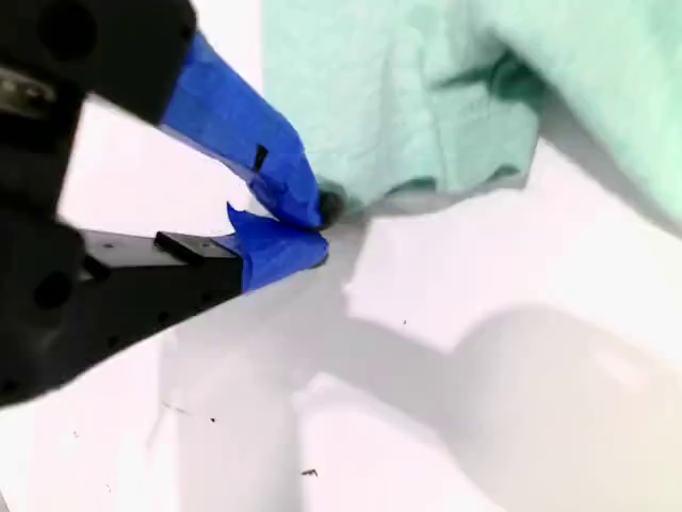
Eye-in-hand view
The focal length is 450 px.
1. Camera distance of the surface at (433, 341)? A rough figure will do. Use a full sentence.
The surface at (433, 341) sits 0.13 meters from the camera.
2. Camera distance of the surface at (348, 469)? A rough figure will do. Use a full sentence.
The surface at (348, 469) sits 0.14 meters from the camera.
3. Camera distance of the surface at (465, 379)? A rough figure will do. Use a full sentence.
The surface at (465, 379) sits 0.13 meters from the camera.
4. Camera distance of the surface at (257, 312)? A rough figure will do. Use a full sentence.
The surface at (257, 312) sits 0.18 meters from the camera.
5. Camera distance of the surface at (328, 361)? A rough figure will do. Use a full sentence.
The surface at (328, 361) sits 0.15 meters from the camera.
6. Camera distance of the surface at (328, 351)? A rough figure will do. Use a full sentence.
The surface at (328, 351) sits 0.16 meters from the camera.
